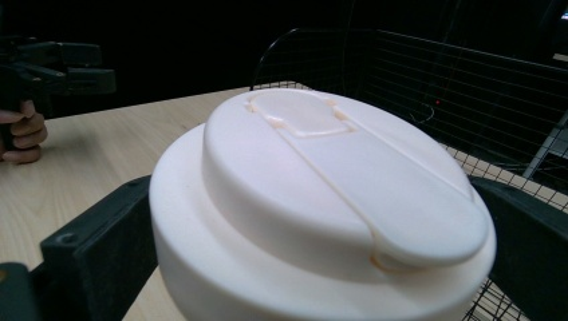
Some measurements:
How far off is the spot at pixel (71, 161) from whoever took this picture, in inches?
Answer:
13.6
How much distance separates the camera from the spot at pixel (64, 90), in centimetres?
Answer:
27.8
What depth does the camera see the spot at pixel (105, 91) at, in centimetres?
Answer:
30.5
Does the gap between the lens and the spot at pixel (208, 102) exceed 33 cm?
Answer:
Yep.
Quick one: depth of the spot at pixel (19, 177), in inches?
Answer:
12.2
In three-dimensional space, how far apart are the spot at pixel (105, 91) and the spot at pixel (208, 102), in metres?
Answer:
0.249
